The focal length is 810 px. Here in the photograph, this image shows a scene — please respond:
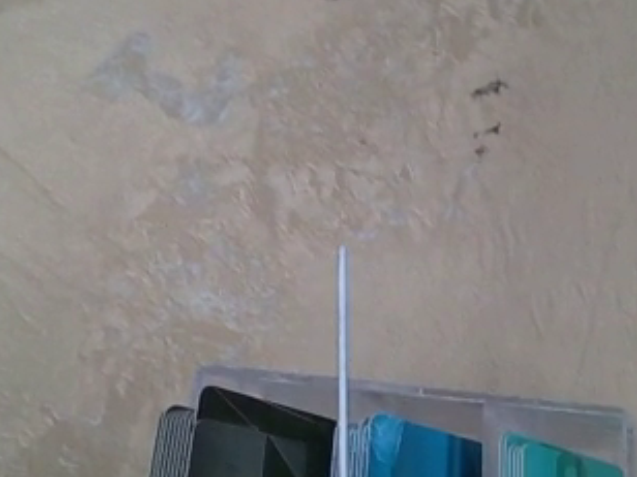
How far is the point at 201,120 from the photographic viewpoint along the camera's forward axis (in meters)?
0.287

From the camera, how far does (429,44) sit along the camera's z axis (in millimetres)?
290

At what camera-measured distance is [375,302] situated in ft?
0.826

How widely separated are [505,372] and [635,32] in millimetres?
133

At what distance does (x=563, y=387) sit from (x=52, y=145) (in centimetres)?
19.2

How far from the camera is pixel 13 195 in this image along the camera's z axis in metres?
0.283

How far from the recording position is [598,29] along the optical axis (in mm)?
284

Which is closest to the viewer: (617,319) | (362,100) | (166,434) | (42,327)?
(166,434)

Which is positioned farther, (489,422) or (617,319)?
(617,319)

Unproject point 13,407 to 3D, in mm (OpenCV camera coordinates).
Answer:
(-95, 53, 251)

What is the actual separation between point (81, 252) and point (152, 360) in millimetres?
47

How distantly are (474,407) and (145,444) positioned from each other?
4.13 inches

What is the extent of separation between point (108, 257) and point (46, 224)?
27mm

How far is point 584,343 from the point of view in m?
0.239

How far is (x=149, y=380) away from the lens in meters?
0.249

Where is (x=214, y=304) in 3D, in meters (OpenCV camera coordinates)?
(-0.033, 0.021, 0.258)

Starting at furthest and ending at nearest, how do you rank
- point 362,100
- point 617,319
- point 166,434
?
point 362,100 > point 617,319 > point 166,434

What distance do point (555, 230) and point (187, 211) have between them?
12.1 centimetres

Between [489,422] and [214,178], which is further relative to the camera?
[214,178]

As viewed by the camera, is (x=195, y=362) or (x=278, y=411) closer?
(x=278, y=411)

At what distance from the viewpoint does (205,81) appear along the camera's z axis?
29.4cm

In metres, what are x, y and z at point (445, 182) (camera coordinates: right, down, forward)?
(0.042, -0.018, 0.266)

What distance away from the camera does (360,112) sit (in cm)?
28.1
